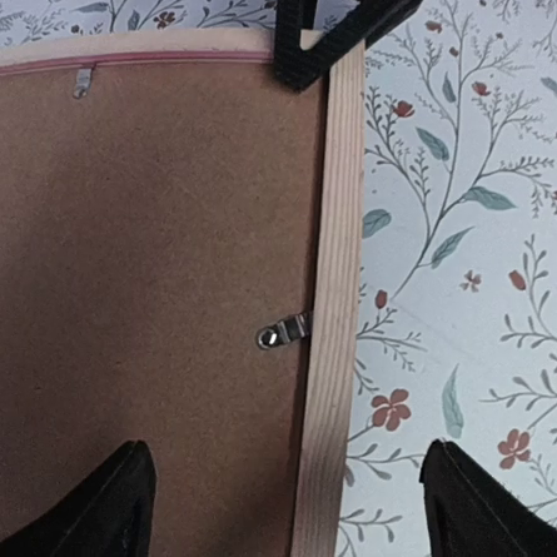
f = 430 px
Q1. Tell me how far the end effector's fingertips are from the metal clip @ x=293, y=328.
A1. 6.0 centimetres.

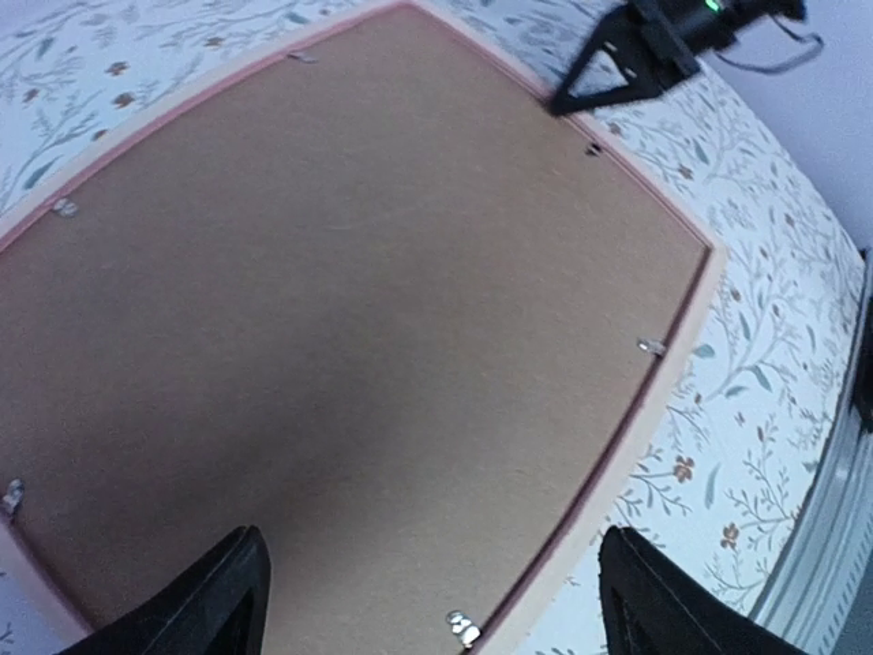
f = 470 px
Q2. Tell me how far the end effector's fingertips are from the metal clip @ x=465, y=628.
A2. 11.6 centimetres.

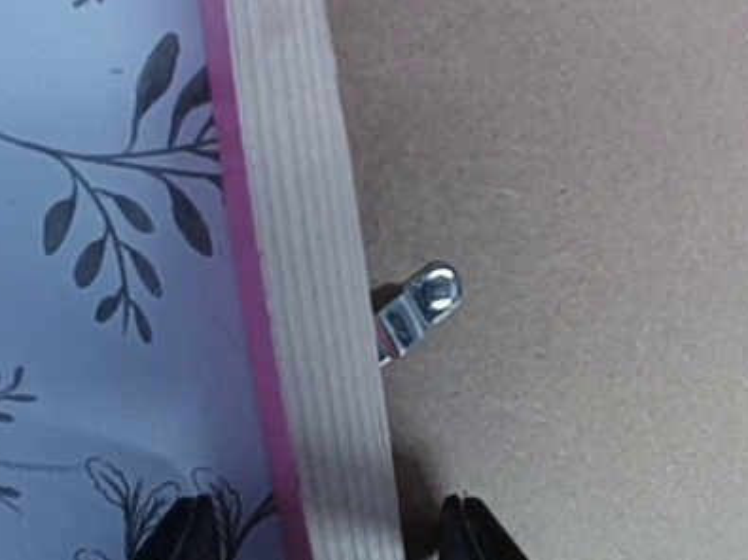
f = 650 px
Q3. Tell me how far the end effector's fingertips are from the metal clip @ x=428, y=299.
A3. 4.1 centimetres.

